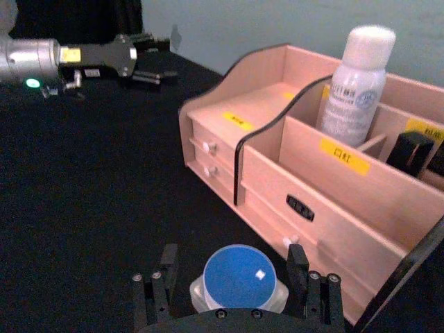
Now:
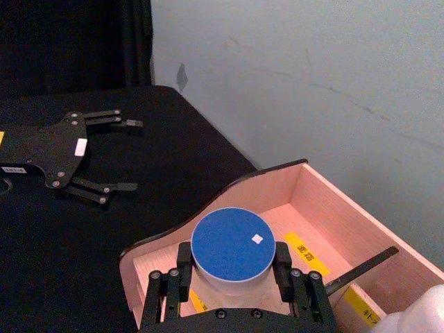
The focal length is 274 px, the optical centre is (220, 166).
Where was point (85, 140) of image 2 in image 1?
[135, 49]
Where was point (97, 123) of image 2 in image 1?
[137, 41]
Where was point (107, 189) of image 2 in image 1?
[158, 76]
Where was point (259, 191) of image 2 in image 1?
[260, 67]
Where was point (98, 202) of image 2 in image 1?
[155, 84]
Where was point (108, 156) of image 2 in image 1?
[133, 96]
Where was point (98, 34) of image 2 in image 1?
[94, 11]
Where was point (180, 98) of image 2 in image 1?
[178, 56]
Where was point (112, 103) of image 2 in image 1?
hidden
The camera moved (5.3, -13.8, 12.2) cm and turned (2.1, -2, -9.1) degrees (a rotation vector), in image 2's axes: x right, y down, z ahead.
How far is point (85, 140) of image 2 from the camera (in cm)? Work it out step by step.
In image 1: (135, 49)
Lens distortion: small
Without the rotation = (135, 49) rotated by (-2.1, 2, 9.1) degrees = (165, 51)
Parallax in y = 51 - 140 = -89 px
Pixels from centre = 51 - 166 = -115 px
Depth = (focal length × move down - pixels from centre × move ahead) / parallax = (274 × (-13.8) - (-115) × 12.2) / (-89) = (-3781.2 - (-1403)) / (-89) = -2378.2 / (-89) = 26.7 cm
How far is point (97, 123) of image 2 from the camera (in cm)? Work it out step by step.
In image 1: (137, 41)
Lens distortion: small
Without the rotation = (137, 41) rotated by (-2.1, 2, 9.1) degrees = (168, 43)
Parallax in y = 43 - 123 = -80 px
Pixels from centre = 43 - 166 = -123 px
Depth = (focal length × move down - pixels from centre × move ahead) / parallax = (274 × (-13.8) - (-123) × 12.2) / (-80) = (-3781.2 - (-1500.6)) / (-80) = -2280.6 / (-80) = 28.5 cm
